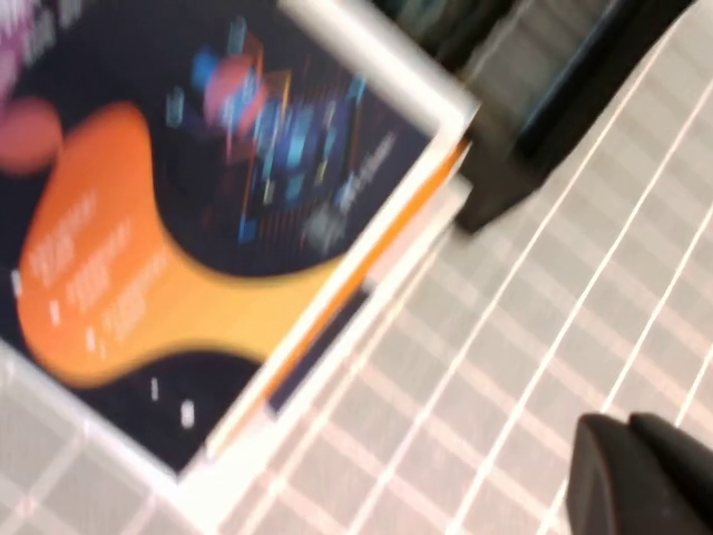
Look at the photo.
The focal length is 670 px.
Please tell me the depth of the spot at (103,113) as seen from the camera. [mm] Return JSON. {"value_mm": 259}
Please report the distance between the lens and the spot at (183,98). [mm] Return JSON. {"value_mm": 268}
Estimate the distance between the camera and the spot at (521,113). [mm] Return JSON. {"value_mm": 458}
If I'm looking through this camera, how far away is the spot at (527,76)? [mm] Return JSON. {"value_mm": 465}
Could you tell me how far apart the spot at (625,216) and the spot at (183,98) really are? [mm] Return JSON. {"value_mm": 323}
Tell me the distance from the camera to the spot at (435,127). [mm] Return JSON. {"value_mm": 293}
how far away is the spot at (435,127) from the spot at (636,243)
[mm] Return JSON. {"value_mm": 237}
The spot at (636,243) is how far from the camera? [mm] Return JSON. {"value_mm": 465}
